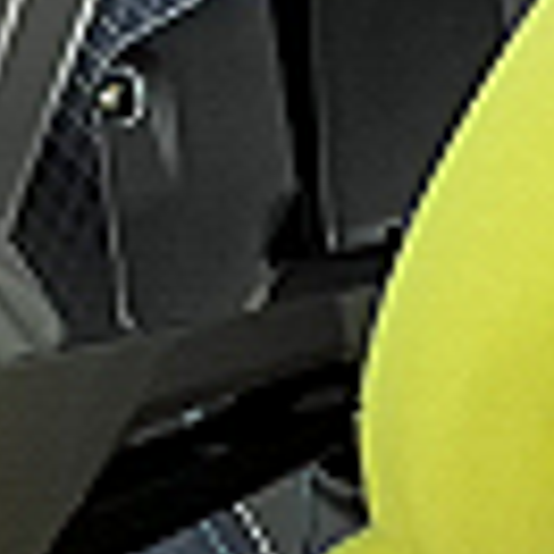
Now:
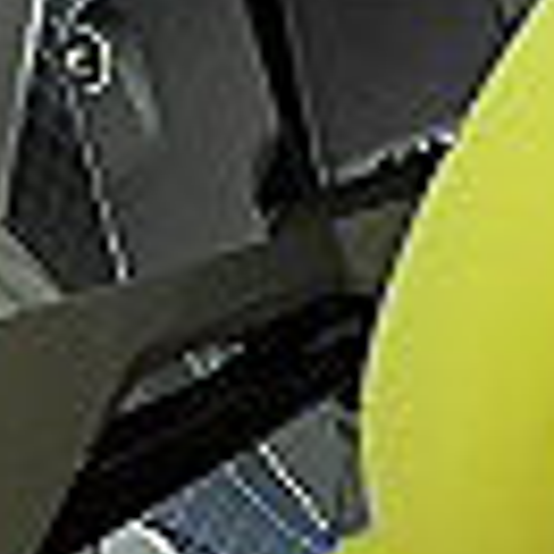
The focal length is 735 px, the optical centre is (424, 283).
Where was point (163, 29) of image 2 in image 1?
[197, 79]
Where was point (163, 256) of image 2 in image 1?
[165, 290]
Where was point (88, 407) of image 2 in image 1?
[89, 452]
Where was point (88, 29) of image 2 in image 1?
[126, 70]
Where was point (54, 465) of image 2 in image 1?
[45, 502]
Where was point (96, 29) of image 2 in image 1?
[133, 68]
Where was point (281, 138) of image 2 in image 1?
[294, 197]
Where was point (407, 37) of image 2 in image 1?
[428, 118]
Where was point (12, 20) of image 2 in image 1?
[51, 47]
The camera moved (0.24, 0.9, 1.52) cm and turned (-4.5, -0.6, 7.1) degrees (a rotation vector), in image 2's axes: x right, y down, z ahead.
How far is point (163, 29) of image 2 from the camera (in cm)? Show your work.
Same point in image 1: (197, 79)
Lens distortion: small
With the camera's turn undone = (197, 79) rotated by (4.5, 0.6, -7.1) degrees = (173, 46)
Disparity in y = 46 - 29 = 17 px
Pixels from centre = 46 - 283 = -237 px
Depth = (focal length × move down - pixels from centre × move ahead) / disparity = (735 × 0.9 - (-237) × 1.52) / 17 = (661.5 - (-360.24)) / 17 = 1021.74 / 17 = 60.1 cm
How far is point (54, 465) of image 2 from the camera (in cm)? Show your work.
Same point in image 1: (45, 502)
Lens distortion: small
With the camera's turn undone = (45, 502) rotated by (4.5, 0.6, -7.1) degrees = (89, 483)
Disparity in x = 89 - 54 = 35 px
Pixels from centre = 89 - 424 = -335 px
Depth = (focal length × move right - pixels from centre × move ahead) / disparity = (735 × 0.24 - (-335) × 1.52) / 35 = (176.4 - (-509.2)) / 35 = 685.6 / 35 = 19.6 cm
